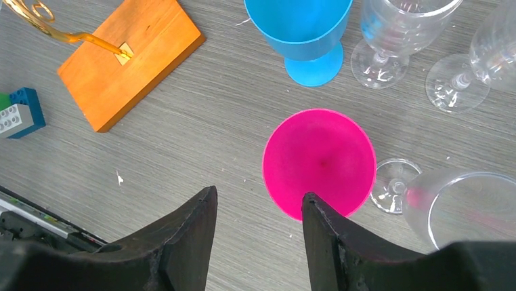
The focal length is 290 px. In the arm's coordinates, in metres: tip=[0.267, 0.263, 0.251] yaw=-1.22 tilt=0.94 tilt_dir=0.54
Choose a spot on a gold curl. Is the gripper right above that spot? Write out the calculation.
Gold curl: at (31, 16)
Spot straight below the gripper: (285, 188)
Gap right in the image: about -0.240 m
Gap up in the image: about 0.159 m
Image right, in the arm's axes = (cos(yaw), sin(yaw)) = (cos(-1.22), sin(-1.22)) = (0.344, -0.939)
Image up, in the arm's axes = (-sin(yaw), cos(yaw)) = (0.939, 0.344)
Move = gap right * image right + gap up * image up = -0.240 * (0.344, -0.939) + 0.159 * (0.939, 0.344) = (0.067, 0.280) m
Goal = tip + move = (0.267, 0.263) + (0.067, 0.280) = (0.334, 0.543) m
Length of the move = sqrt(0.067^2 + 0.280^2) = 0.288 m
Lined up (within 0.02 m)? 0.288 >= 0.02, so no
